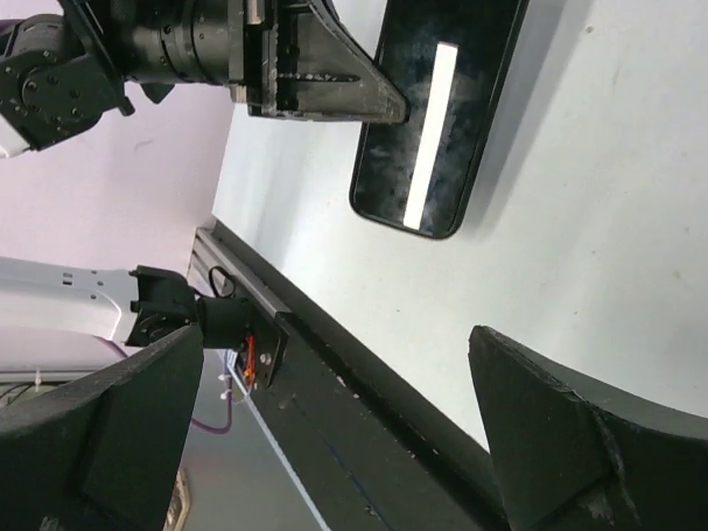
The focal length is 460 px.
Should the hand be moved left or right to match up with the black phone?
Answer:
right
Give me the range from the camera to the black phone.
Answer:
about 25.3cm
